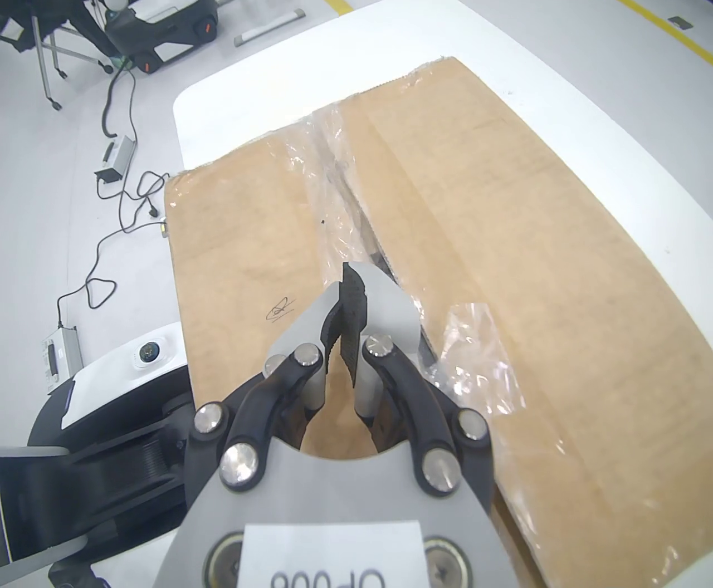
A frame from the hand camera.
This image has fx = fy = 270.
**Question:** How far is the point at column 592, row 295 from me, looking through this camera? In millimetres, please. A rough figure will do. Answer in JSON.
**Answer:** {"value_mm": 120}

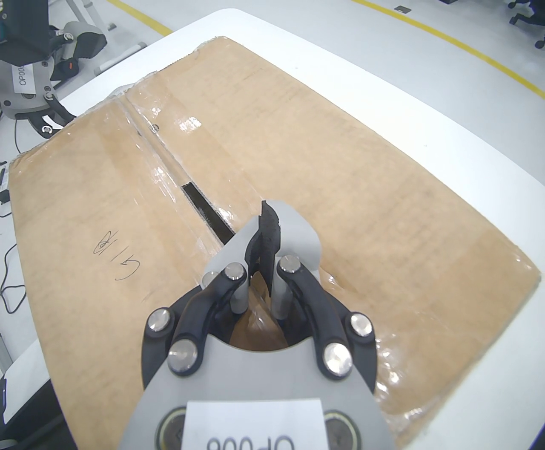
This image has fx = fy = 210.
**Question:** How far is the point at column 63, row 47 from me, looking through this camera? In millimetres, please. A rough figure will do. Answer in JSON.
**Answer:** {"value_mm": 206}

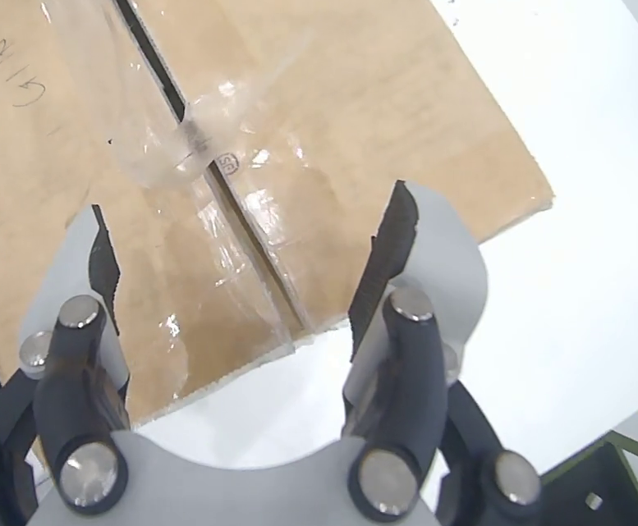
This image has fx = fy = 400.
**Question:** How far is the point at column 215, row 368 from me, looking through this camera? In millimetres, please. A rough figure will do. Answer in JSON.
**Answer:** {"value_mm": 158}

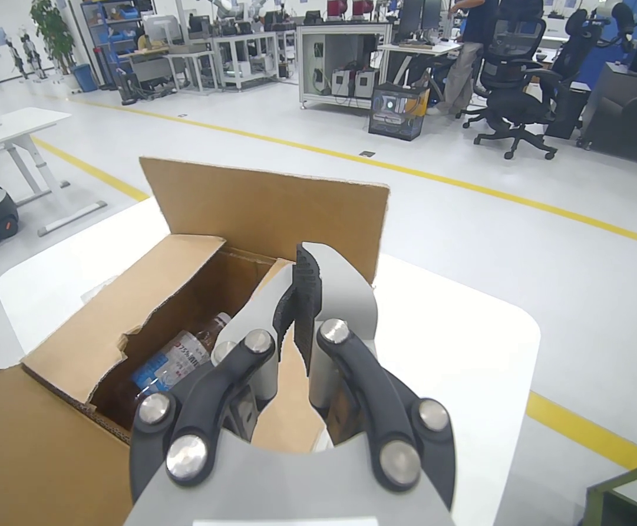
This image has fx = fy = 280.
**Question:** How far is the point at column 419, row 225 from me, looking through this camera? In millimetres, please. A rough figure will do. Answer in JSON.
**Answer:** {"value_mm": 1782}

